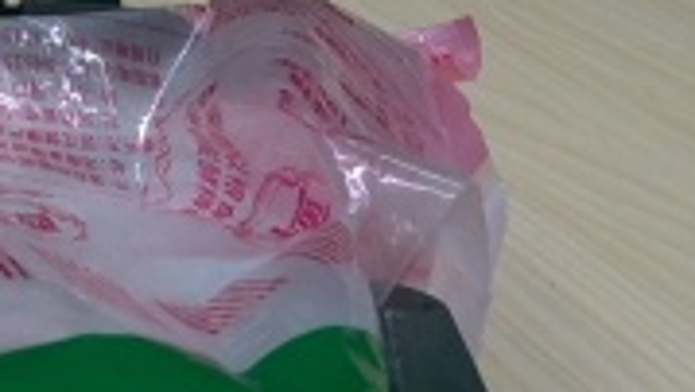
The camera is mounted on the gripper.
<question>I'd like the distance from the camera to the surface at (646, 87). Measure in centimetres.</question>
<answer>41.0 centimetres</answer>
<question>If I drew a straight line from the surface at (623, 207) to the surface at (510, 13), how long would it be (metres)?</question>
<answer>0.157 metres</answer>
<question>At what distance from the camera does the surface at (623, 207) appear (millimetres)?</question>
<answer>342 millimetres</answer>
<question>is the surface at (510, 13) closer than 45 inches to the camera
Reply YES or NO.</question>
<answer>YES</answer>
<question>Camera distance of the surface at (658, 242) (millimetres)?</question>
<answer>326 millimetres</answer>
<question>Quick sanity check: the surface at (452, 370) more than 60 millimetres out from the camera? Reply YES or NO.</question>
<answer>YES</answer>
